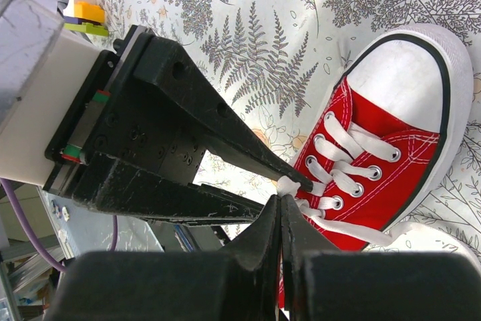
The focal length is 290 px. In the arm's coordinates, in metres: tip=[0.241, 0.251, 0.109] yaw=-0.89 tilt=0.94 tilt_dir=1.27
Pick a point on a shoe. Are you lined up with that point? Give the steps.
Shoe: at (375, 155)
Where the gripper would land if lowered vertically: (333, 181)
Error right in the image ~ 0.027 m
Error up in the image ~ 0.018 m
Image right, in the arm's axes = (cos(yaw), sin(yaw)) = (cos(-0.89), sin(-0.89)) = (0.629, -0.777)
Image up, in the arm's axes = (-sin(yaw), cos(yaw)) = (0.777, 0.629)
Move = error right * image right + error up * image up = 0.027 * (0.629, -0.777) + 0.018 * (0.777, 0.629) = (0.031, -0.010) m
New position = tip + move = (0.241, 0.251) + (0.031, -0.010) = (0.272, 0.241) m
Distance to move = sqrt(0.031**2 + (-0.010)**2) = 0.033 m
Lined up (within 0.02 m)? 0.033 >= 0.02, so no
